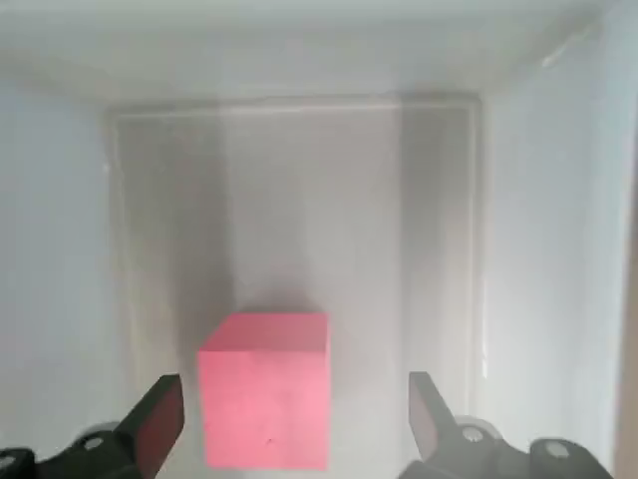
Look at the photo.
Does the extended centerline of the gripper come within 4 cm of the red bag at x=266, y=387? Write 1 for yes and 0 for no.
1
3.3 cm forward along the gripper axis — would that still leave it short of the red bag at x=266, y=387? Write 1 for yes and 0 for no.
0
